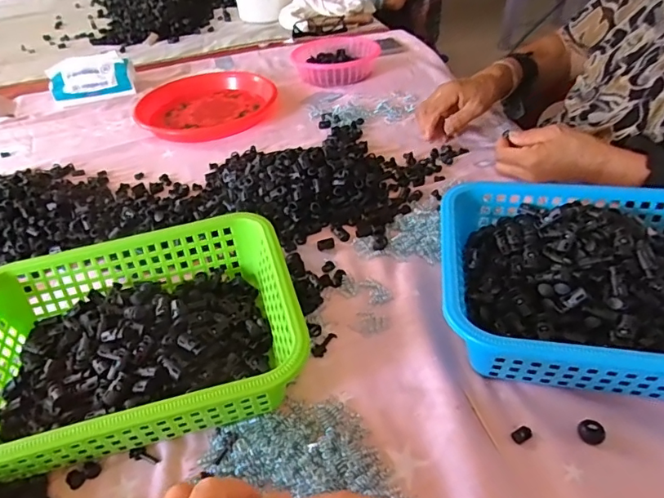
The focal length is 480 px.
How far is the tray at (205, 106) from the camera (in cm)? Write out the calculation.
Endpoints: (134, 120), (277, 94)
True size ≈ 26.6 cm
Apparent size = √((277 - 134)² + (120 - 94)²) = 145 px
Distance = focal length · true size / apparent size = 480 · 26.6 / 145 = 88.1 cm
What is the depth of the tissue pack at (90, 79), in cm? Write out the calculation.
Endpoints: (48, 88), (135, 72)
True size ≈ 17.8 cm
Apparent size = √((135 - 48)² + (88 - 72)²) = 88 px
Distance = focal length · true size / apparent size = 480 · 17.8 / 88 = 97.1 cm
